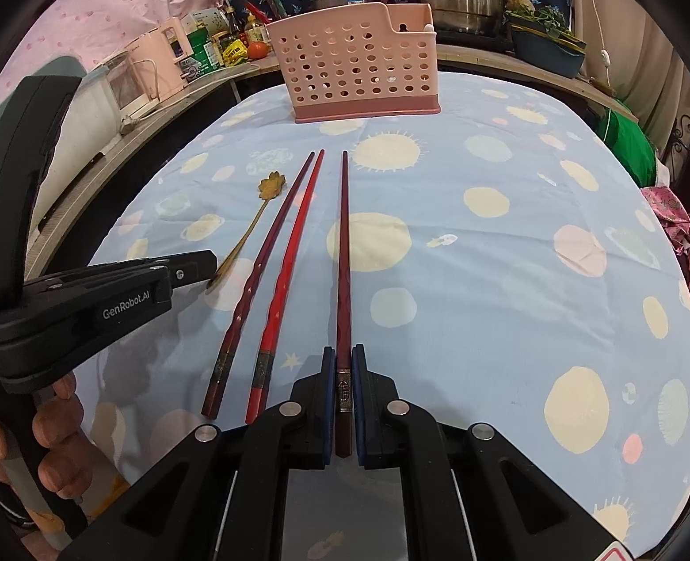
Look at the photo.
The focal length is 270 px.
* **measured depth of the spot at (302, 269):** 16.8 cm
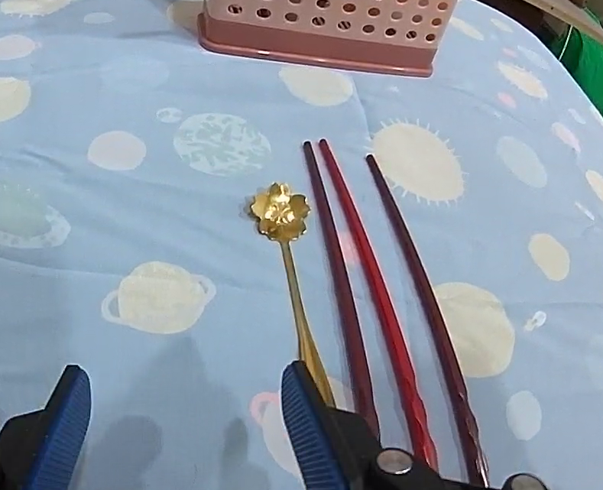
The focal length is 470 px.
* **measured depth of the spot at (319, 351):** 18.9 cm
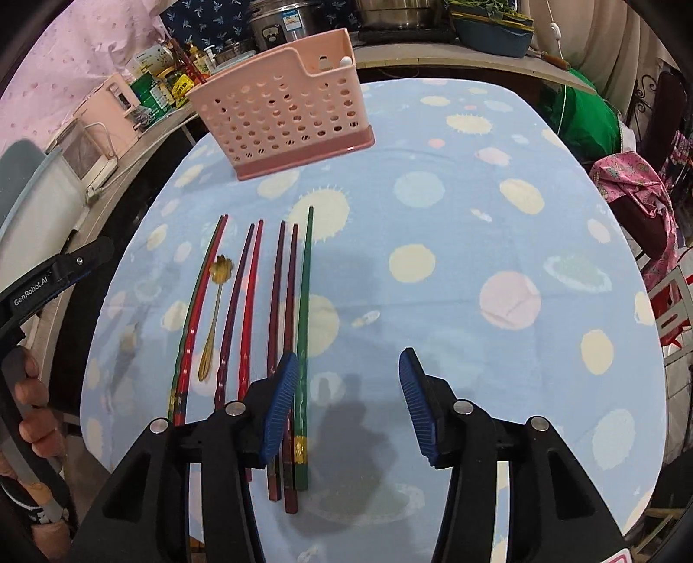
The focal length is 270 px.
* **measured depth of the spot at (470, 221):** 20.3 cm
